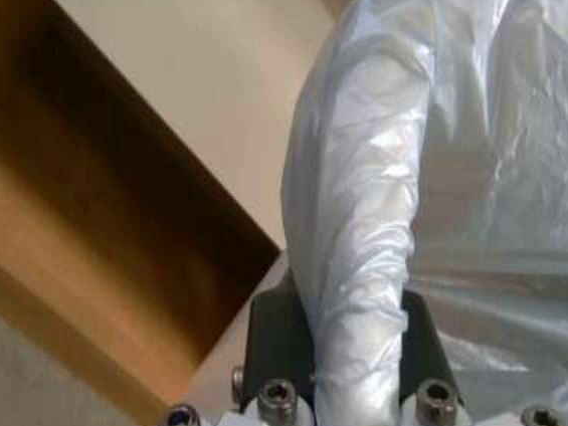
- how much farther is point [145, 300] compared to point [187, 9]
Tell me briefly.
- Taking point [187, 9] as the reference, point [145, 300] is farther away by 23.0 cm.
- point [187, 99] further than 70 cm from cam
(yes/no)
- No.
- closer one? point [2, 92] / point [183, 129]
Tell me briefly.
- Looking at point [2, 92] and point [183, 129], the camera sits closer to point [183, 129].
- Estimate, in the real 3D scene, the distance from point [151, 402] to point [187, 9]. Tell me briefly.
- Going straight from point [151, 402] to point [187, 9] covers 32.6 cm.
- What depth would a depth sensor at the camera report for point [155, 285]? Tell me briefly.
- Measured from the camera, point [155, 285] is 58.7 cm away.
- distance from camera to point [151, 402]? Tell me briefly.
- From the viewpoint of this photo, point [151, 402] is 52.0 cm away.
